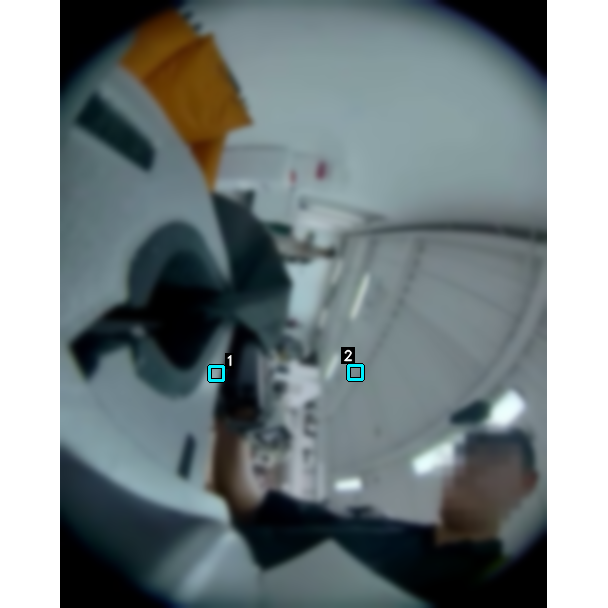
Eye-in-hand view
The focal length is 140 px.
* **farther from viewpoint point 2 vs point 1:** point 2
